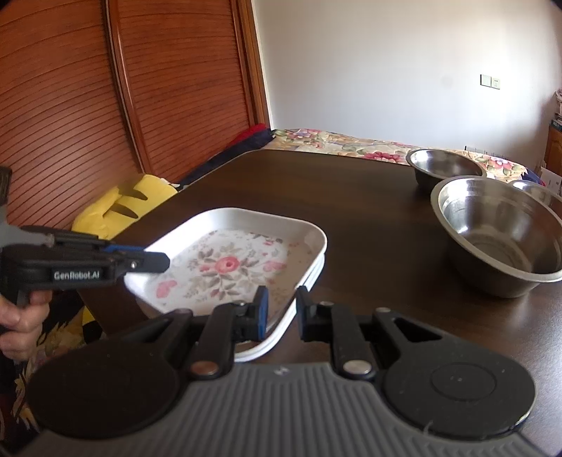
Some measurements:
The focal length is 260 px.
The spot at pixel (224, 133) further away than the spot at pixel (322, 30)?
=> Nope.
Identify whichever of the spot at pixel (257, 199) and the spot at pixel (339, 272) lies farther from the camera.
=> The spot at pixel (257, 199).
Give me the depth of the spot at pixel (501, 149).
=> 139.5 cm.
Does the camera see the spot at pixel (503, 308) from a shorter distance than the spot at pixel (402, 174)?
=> Yep.
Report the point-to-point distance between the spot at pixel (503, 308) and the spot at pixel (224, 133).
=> 124.2 cm.
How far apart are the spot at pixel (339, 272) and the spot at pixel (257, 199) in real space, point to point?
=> 18.3 cm.
